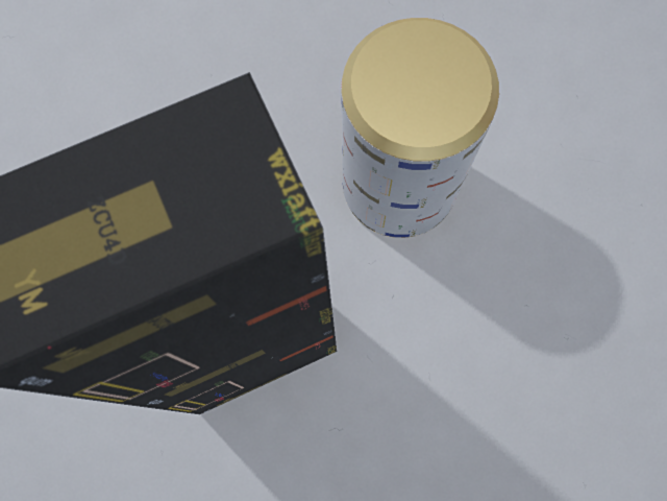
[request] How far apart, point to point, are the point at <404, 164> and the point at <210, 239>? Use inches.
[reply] 5.9 inches
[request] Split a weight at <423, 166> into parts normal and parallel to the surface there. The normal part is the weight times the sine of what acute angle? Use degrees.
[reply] 0 deg
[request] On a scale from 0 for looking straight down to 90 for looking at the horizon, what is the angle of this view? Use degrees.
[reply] 15 deg
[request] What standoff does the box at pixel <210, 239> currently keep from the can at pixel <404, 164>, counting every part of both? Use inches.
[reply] 1.8 inches
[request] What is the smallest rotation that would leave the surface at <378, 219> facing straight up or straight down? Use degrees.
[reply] 90 deg
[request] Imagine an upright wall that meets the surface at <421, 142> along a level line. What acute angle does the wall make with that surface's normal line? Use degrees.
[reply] 2 deg
